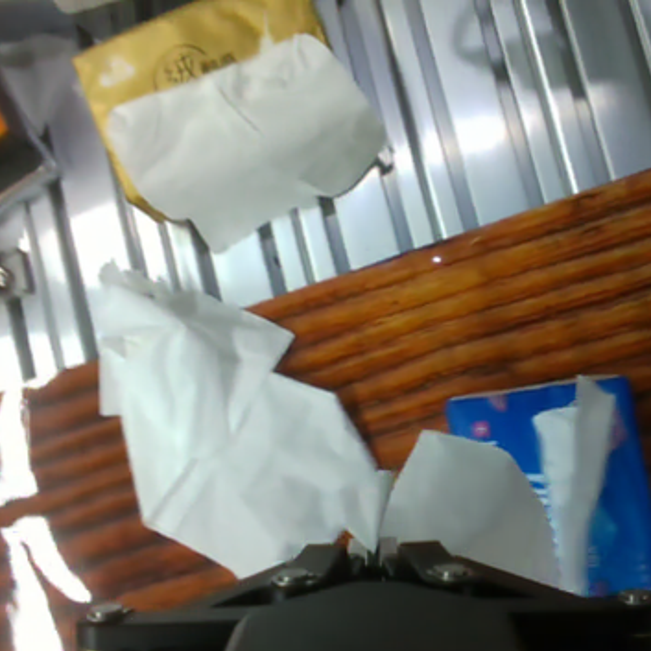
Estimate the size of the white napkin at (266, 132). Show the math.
Real size ≈ 12.7 cm
Edge pixels: (141, 192), (357, 89)
Size in the image = √((357 − 141)² + (192 − 89)²) = 239 px
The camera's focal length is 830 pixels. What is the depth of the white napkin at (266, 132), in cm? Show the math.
Distance = focal length × real size ÷ size in the image = 830 × 12.7 ÷ 239 = 44.1 cm
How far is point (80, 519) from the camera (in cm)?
48.7
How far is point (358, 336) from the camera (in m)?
0.48
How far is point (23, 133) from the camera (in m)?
0.48
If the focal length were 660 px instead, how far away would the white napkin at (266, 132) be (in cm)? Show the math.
Distance = focal length × real size ÷ size in the image = 660 × 12.7 ÷ 239 = 35.1 cm
